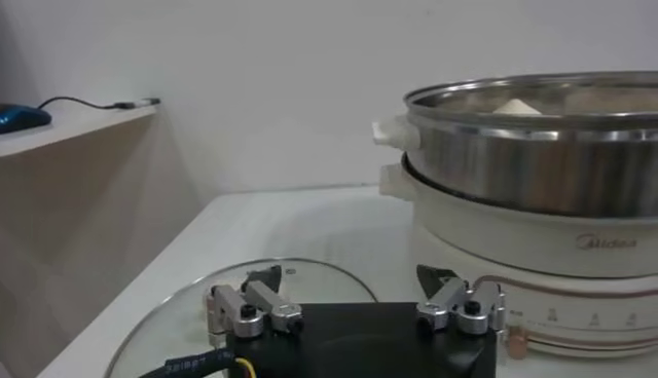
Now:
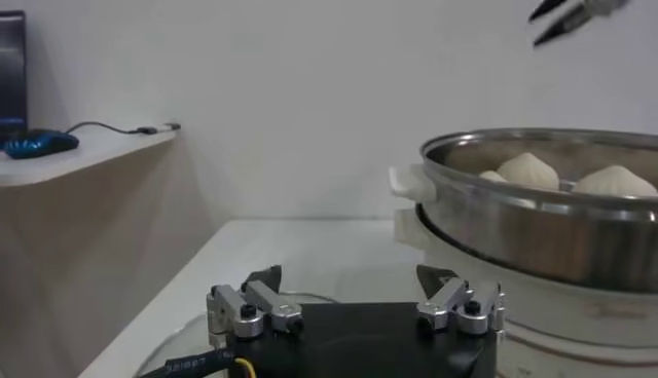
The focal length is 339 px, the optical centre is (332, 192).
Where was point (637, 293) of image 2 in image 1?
[630, 218]
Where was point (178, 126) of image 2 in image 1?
[157, 101]
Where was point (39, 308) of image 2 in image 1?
[31, 297]
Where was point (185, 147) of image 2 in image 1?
[166, 122]
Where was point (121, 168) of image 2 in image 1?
[102, 148]
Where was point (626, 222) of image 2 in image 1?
[618, 143]
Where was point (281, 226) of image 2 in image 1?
[270, 198]
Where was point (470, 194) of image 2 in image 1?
[455, 133]
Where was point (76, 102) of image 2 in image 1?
[47, 80]
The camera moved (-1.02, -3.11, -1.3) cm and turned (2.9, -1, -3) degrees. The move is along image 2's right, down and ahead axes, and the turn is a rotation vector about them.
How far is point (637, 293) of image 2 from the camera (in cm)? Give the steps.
Same point in image 1: (630, 218)
Lens distortion: small
Without the rotation = (630, 218) rotated by (-2.9, 1, 3) degrees = (640, 252)
Shift in y = 252 − 293 = -41 px
Pixels from centre = 252 − 192 = 60 px
Depth = (focal length × move down − pixels from centre × move ahead) / shift = (339 × (-3.11) − 60 × (-1.3)) / (-41) = (-1054.29 − (-78)) / (-41) = -976.29 / (-41) = 23.8 cm
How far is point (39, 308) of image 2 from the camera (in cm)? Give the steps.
Same point in image 1: (31, 297)
Lens distortion: small
Without the rotation = (31, 297) rotated by (-2.9, 1, 3) degrees = (31, 298)
Shift in y = 298 − 308 = -10 px
Pixels from centre = 298 − 192 = 106 px
Depth = (focal length × move down − pixels from centre × move ahead) / shift = (339 × (-3.11) − 106 × (-1.3)) / (-10) = (-1054.29 − (-137.8)) / (-10) = -916.49 / (-10) = 91.6 cm
